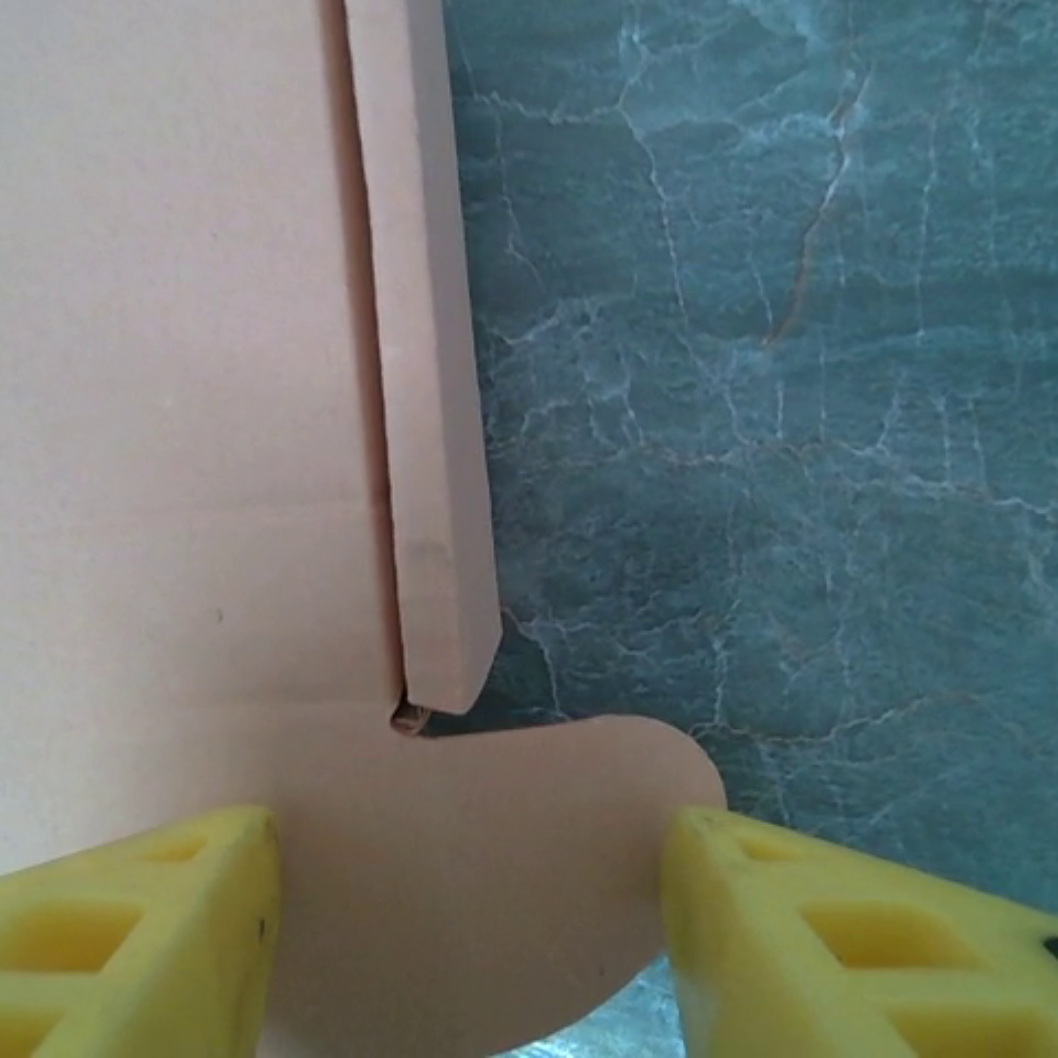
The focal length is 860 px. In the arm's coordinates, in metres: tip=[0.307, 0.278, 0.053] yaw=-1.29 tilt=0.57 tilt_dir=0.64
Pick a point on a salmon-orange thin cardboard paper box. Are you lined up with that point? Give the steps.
Salmon-orange thin cardboard paper box: pixel (122, 534)
Where the gripper would land: (476, 837)
Error right in the image ≈ -0.043 m
Error up in the image ≈ 0.035 m
Image right, in the arm's axes = (cos(yaw), sin(yaw)) = (cos(-1.29), sin(-1.29)) = (0.277, -0.961)
Image up, in the arm's axes = (-sin(yaw), cos(yaw)) = (0.961, 0.277)
Move = error right * image right + error up * image up = -0.043 * (0.277, -0.961) + 0.035 * (0.961, 0.277) = (0.022, 0.051) m
New position = tip + move = (0.307, 0.278) + (0.022, 0.051) = (0.329, 0.329) m
Distance to move = sqrt(0.022^2 + 0.051^2) = 0.056 m
Lined up (within 0.02 m)? 0.056 >= 0.02, so no
